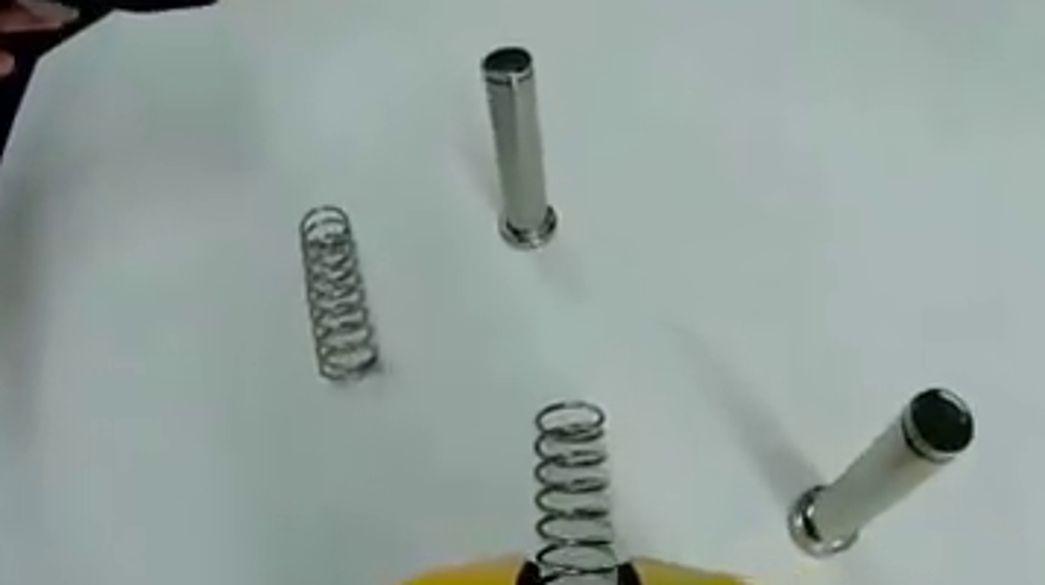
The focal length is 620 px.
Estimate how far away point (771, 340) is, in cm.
16.0
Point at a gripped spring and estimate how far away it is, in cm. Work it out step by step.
Location: (575, 492)
Opposite edges: (537, 522), (613, 522)
Size in pixels = 613 - 537 = 76 px
Real size ~ 1.7 cm
Depth = focal length * real size / size in pixels = 620 * 1.7 / 76 = 13.9 cm
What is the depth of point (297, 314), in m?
0.172
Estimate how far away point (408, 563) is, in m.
0.129
